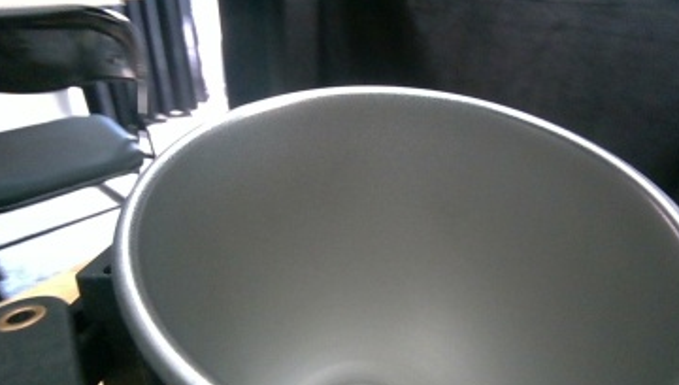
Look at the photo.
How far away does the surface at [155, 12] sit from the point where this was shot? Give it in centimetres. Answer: 199.8cm or so.
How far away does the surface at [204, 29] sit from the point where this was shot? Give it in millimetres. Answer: That's 2183mm.
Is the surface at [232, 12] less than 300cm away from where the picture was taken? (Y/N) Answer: Y
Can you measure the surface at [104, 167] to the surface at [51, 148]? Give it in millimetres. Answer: ~162mm
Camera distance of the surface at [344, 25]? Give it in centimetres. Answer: Looks like 137.1cm.
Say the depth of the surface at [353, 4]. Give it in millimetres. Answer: 1319mm or so.
